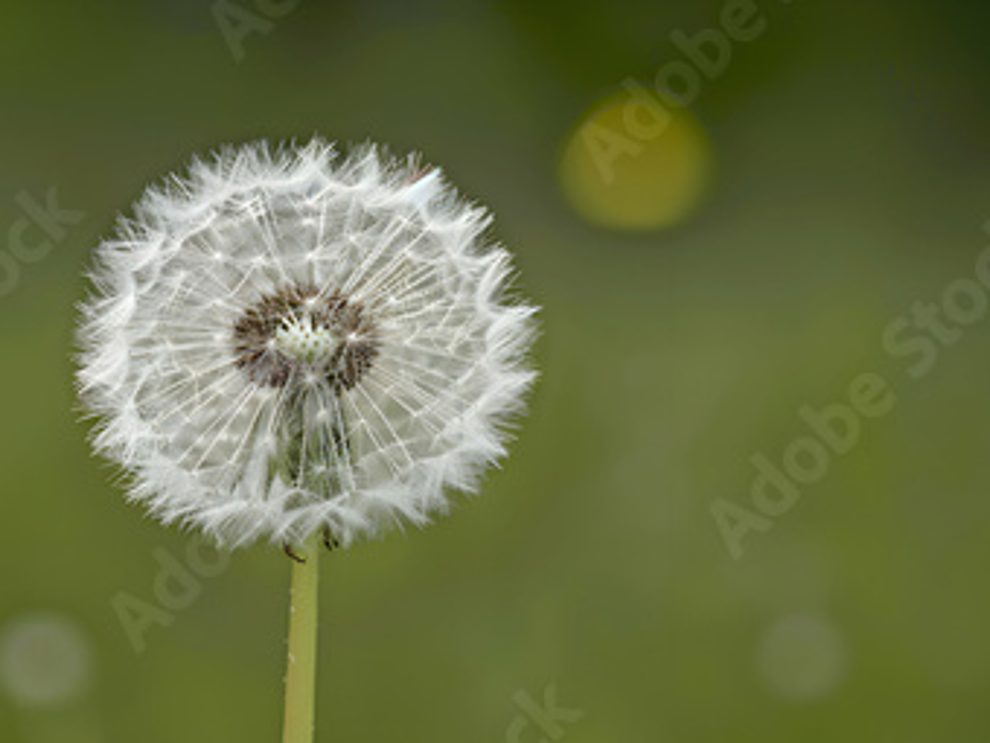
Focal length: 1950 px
Is the fluffy white sphere more than 8 cm in width?
Answer:
no
Give the true size of the dark center of seed head along its longest axis. Report lengths in centimetres.
Answer:
1.4
what depth is the dark center of seed head at
Report lengths in centimetres.
Answer:
18.6
Estimate the camera's range to the fluffy white sphere. Report lengths in centimetres.
Answer:
18.6
